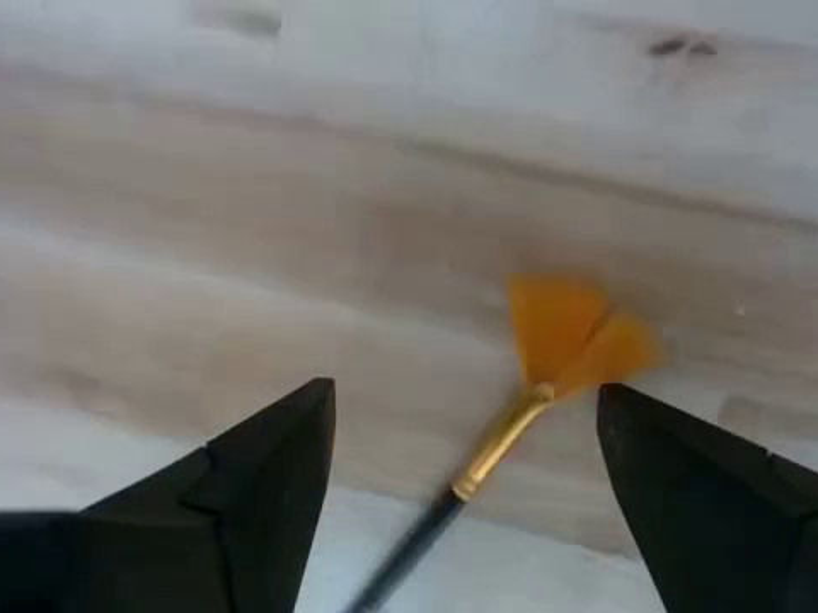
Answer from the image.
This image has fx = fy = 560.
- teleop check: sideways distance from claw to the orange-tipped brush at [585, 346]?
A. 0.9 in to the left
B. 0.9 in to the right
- B.
